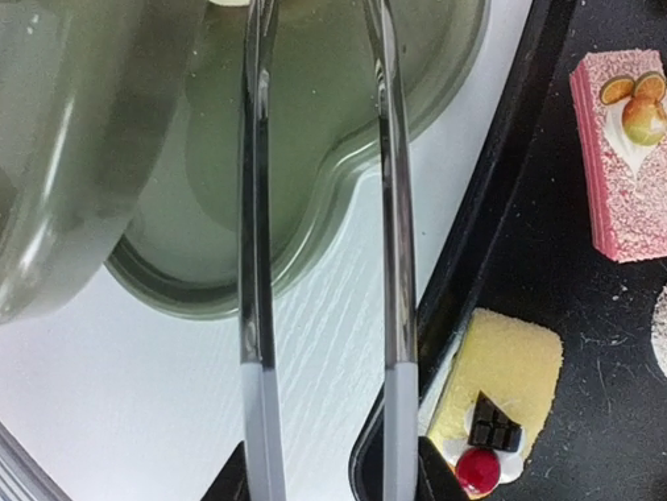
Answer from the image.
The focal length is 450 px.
Input: Judged from the camera's view, is the sentence 'the pink cake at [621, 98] is not on the gripper's right' false or true?
Output: false
Input: With the camera turning leftward, would whatever is at the centre of the current view leave the shot later or earlier than the pink cake?
Output: later
Input: Does a rightward nudge carry the black tray at [630, 450] away from the centre or toward the centre of the image?
Output: away from the centre
Input: Would cropping away the left half of this picture keep the part of the black tray at [630, 450] in view?
Output: yes
